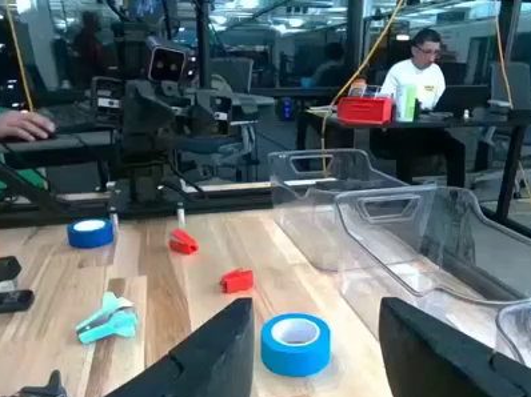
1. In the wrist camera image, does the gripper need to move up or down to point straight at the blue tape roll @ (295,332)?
down
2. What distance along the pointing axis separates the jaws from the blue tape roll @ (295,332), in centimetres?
approximately 23.6 cm
